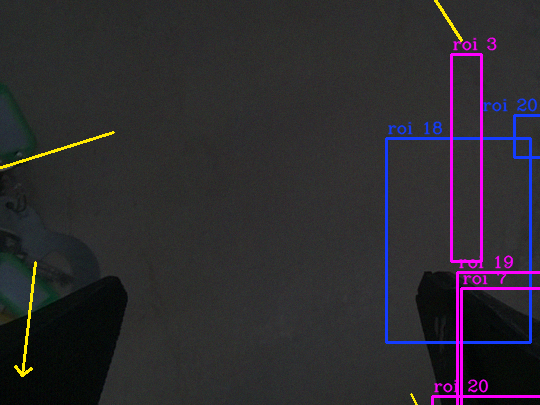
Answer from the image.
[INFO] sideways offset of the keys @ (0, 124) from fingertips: 0.160 metres left
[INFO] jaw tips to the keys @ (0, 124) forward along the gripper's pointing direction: 0.131 metres
